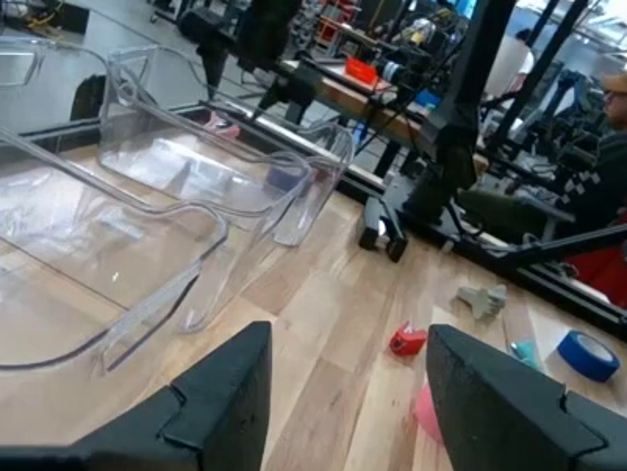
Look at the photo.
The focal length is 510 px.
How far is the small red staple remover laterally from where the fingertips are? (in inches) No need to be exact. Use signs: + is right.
+3

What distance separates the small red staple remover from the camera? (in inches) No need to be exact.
18

